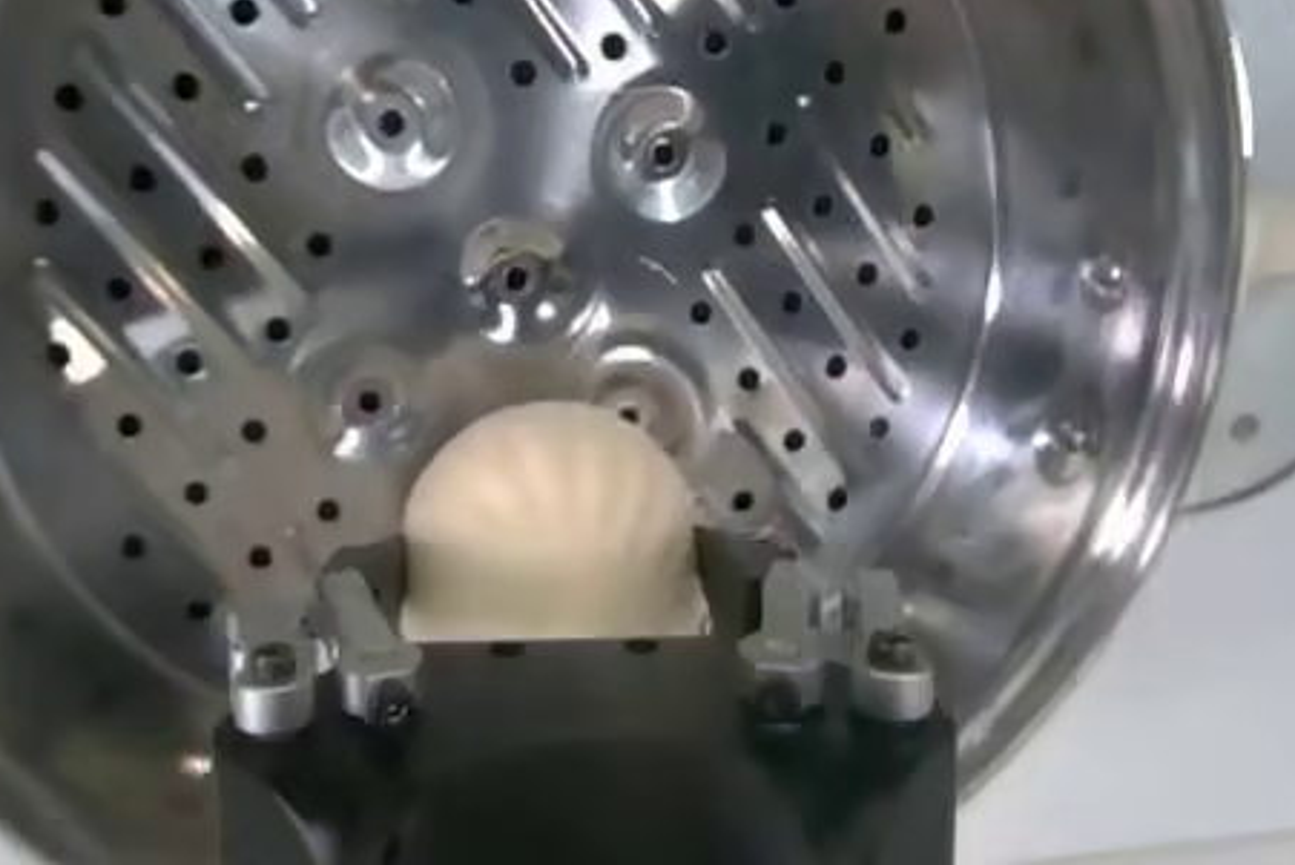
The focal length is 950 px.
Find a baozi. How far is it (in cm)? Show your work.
Location: (552, 527)
Endpoints: (403, 523), (693, 515)
Size in pixels = √((693 − 403)² + (523 − 515)²) = 290 px
True size ≈ 7.0 cm
Distance = focal length × true size ÷ size in pixels = 950 × 7.0 ÷ 290 = 22.9 cm
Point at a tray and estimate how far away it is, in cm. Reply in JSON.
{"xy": [472, 153], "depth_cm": 24.5}
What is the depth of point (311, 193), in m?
0.240
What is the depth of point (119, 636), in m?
0.239
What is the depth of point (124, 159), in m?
0.230
